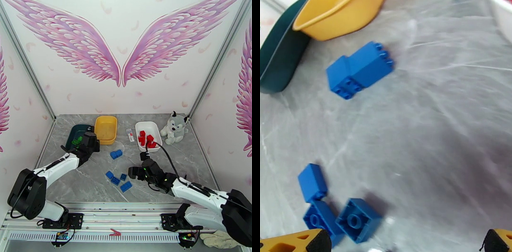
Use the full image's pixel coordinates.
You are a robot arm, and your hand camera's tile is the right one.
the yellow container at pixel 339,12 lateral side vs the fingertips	left
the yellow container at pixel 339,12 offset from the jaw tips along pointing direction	0.21 metres
